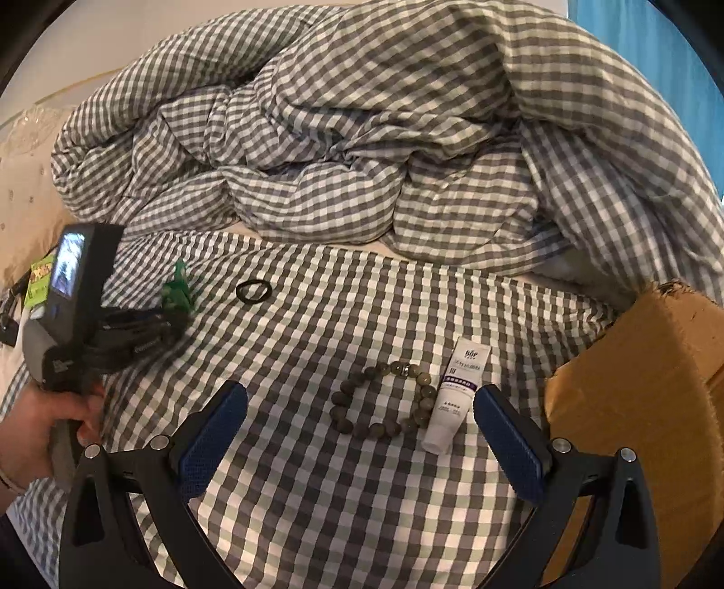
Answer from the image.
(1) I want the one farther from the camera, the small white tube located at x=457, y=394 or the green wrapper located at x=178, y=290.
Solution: the green wrapper
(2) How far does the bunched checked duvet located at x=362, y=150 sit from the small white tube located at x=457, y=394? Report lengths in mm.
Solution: 274 mm
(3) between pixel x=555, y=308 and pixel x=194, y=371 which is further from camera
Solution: pixel x=555, y=308
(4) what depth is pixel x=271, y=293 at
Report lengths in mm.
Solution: 298 mm
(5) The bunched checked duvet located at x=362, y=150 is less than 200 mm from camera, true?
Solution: no
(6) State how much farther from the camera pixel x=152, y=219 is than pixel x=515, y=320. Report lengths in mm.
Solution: 90 mm
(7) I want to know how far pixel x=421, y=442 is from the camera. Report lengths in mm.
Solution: 188 mm
